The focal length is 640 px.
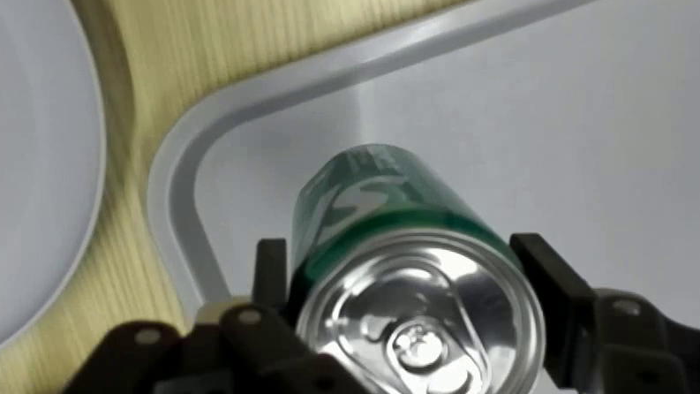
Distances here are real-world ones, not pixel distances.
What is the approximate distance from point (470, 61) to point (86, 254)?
20.1 cm

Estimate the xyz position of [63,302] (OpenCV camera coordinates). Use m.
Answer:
(-0.142, 0.052, 0.306)

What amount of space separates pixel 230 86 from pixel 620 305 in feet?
0.609

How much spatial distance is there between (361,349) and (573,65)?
20.9 centimetres

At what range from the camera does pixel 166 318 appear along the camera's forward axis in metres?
0.318

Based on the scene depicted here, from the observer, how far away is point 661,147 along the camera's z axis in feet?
1.064

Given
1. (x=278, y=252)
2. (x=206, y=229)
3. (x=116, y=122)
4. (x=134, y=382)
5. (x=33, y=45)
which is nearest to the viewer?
(x=134, y=382)

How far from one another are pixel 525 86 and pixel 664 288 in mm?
137

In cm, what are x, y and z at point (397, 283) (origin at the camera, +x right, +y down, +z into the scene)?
(1.0, 1.9, 14.1)

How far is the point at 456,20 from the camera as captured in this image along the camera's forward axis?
0.273m

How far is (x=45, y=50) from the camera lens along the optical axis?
0.260m

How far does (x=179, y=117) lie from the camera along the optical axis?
0.270 meters

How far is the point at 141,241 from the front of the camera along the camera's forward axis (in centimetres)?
30.2

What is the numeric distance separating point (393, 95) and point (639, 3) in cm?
11.4

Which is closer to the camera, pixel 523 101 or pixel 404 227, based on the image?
pixel 404 227

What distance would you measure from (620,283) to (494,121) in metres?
0.114

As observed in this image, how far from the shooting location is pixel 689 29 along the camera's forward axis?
30.6 centimetres

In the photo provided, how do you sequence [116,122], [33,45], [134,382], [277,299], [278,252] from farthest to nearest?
[116,122]
[33,45]
[278,252]
[277,299]
[134,382]

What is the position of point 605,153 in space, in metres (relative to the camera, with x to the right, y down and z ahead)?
(0.120, -0.021, 0.321)

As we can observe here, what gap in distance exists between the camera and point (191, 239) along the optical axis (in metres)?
0.295

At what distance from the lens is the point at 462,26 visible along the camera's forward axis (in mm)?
275

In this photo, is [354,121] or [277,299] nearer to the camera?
[277,299]

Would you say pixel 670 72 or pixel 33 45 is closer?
pixel 33 45
